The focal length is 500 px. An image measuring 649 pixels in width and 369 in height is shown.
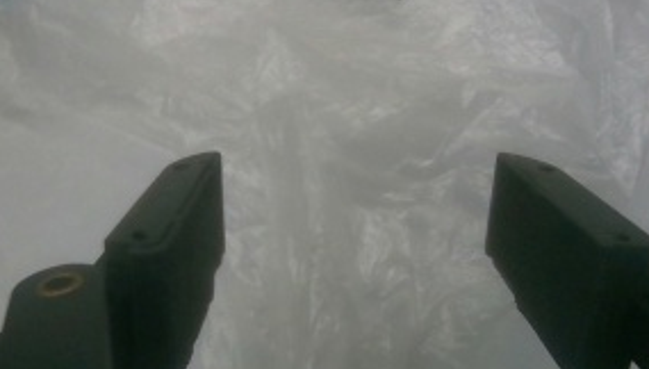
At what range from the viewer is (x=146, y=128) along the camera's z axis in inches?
7.17

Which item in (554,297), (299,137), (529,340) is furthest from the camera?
(299,137)

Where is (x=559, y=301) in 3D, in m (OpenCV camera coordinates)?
(0.036, 0.018, 0.078)

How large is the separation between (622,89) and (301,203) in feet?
0.41

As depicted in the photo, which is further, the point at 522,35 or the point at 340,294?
the point at 522,35

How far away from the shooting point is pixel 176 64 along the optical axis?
19.4 cm

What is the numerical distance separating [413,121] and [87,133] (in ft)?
0.40

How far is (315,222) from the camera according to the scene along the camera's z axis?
0.535 feet

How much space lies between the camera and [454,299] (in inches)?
5.92

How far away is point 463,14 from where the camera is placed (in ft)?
0.64

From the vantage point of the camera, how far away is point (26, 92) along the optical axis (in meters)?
0.19

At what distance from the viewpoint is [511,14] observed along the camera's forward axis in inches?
7.63

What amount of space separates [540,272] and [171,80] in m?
0.15

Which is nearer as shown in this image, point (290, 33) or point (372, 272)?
point (372, 272)

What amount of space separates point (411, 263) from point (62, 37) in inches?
6.75

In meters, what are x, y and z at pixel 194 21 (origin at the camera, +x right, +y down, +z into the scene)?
(-0.054, -0.068, 0.202)

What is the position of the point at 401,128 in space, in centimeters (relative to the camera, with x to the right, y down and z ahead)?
(2.7, -2.0, 17.3)

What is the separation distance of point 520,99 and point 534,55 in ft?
0.07

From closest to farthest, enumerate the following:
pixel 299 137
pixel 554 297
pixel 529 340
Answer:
pixel 554 297, pixel 529 340, pixel 299 137

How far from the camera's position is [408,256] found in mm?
157

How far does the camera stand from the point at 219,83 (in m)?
0.19

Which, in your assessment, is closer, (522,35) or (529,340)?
(529,340)

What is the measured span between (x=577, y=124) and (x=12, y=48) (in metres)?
0.23
